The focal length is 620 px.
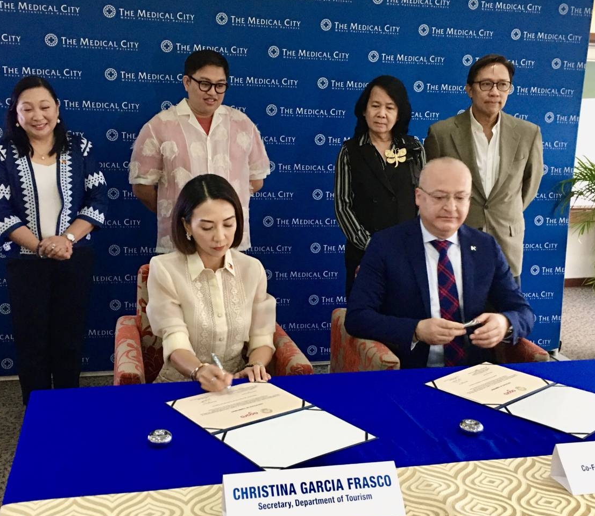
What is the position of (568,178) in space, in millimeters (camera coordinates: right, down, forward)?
(1844, -541, 4257)

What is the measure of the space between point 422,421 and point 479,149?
7.45 ft

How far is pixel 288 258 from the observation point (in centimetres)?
398

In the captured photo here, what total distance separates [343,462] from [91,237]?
2.48 m

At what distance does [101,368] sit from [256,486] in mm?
3039

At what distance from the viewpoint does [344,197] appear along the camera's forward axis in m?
3.05

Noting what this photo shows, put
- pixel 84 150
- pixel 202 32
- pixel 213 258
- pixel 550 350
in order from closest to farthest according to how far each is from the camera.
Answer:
pixel 213 258 → pixel 84 150 → pixel 202 32 → pixel 550 350

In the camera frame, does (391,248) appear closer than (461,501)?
No

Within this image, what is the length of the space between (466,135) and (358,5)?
1115mm

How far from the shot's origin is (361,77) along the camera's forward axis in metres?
3.85

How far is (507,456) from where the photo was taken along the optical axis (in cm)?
124

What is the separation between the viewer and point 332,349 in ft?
8.00

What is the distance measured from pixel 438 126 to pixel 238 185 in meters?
1.11

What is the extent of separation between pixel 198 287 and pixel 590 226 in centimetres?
449

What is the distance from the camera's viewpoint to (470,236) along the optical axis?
222 cm

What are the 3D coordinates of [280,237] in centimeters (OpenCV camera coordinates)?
(-11, -13, 395)

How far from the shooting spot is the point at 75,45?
3449mm

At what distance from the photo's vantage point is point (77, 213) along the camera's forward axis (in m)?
3.04

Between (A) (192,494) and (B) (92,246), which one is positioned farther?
(B) (92,246)

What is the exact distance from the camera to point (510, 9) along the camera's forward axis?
3976 mm

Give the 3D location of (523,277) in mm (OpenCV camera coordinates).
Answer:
(1566, 136, 4343)

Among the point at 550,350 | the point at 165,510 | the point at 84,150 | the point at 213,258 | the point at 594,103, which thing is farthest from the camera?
the point at 594,103

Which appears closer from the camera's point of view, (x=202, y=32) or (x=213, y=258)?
(x=213, y=258)
